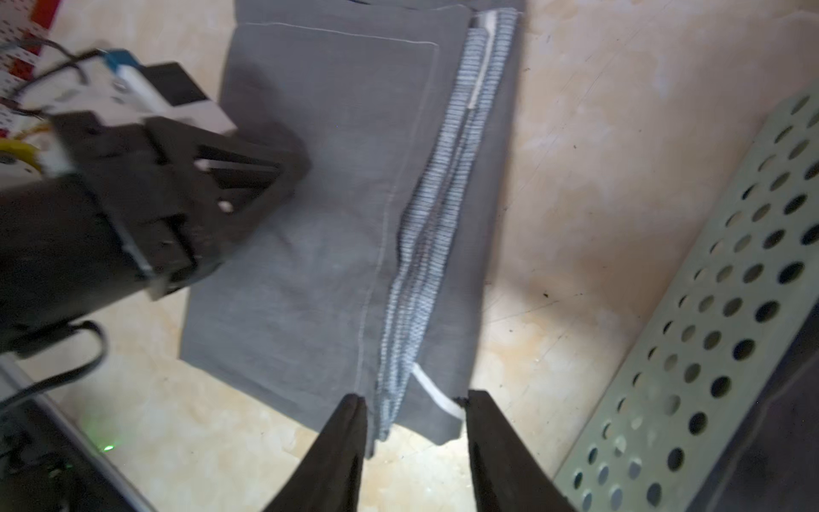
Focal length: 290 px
how much further forward from the gripper tips to the plain grey cloth at column 342, row 70
Round it.
Answer:
15 cm
Would you say the plain grey cloth at column 342, row 70 is left or right of the gripper?
Answer:
Left
